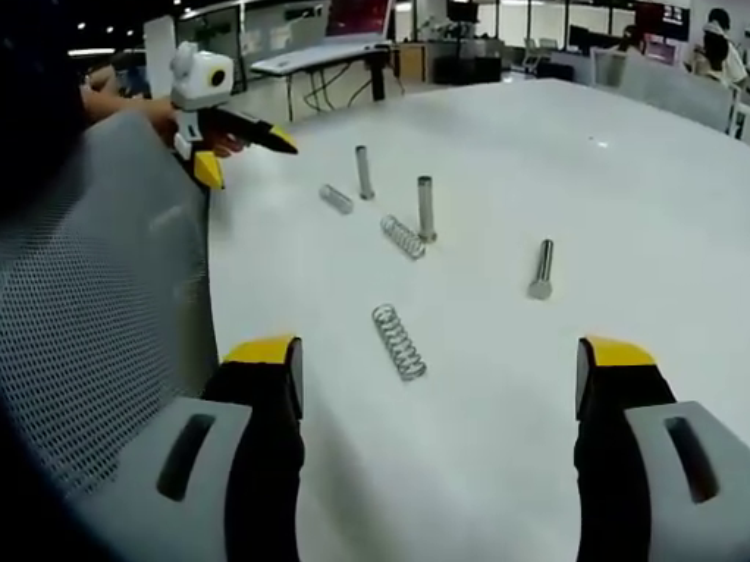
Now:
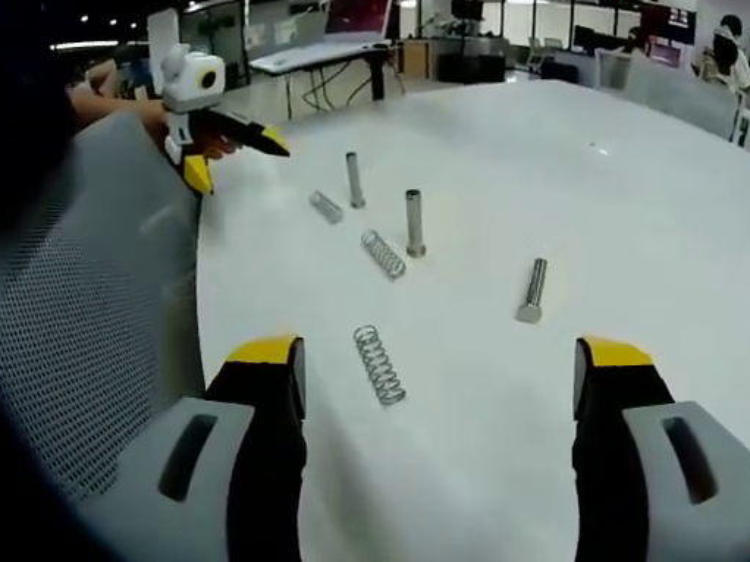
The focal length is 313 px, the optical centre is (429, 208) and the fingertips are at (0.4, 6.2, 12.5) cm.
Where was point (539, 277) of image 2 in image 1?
[547, 256]
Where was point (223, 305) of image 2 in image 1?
[235, 299]
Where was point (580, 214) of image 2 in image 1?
[581, 202]
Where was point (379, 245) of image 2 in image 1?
[398, 229]
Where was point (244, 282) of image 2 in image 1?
[257, 274]
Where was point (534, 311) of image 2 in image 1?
[545, 287]
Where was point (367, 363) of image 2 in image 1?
[386, 341]
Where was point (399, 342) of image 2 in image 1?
[417, 320]
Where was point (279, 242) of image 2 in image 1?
[290, 235]
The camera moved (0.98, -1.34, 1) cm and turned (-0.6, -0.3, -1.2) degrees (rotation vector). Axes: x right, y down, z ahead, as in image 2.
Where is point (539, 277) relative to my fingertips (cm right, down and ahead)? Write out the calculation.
In image 1: (547, 256)
Lens distortion: small
With the camera's turn undone = (547, 256) rotated by (0.6, 0.3, 1.2) degrees = (548, 255)
Shift in y = 255 - 277 = -22 px
Pixels from centre = 255 - 208 = 47 px
Depth = (focal length * move down - pixels from centre * move ahead) / shift = (313 * (-1.34) - 47 * 1) / (-22) = (-419.42 - 47) / (-22) = -466.42 / (-22) = 21.2 cm
Right of the camera ~ 7.9 cm
Down from the camera ~ 4.9 cm
From the fingertips = (right, down, depth) - fingertips = (7.9, 4.9, 21.2) - (0.4, 6.2, 12.5) = (7.5, -1.3, 8.7) cm
Between the fingers? no
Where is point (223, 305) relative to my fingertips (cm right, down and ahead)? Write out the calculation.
In image 1: (235, 299)
Lens distortion: too large to triangulate
Depth ~ 20.3 cm
Right of the camera ~ -16.5 cm
Down from the camera ~ 7.8 cm
From the fingertips = (right, down, depth) - fingertips = (-16.5, 7.8, 20.3) - (0.4, 6.2, 12.5) = (-16.9, 1.6, 7.8) cm
Between the fingers? no
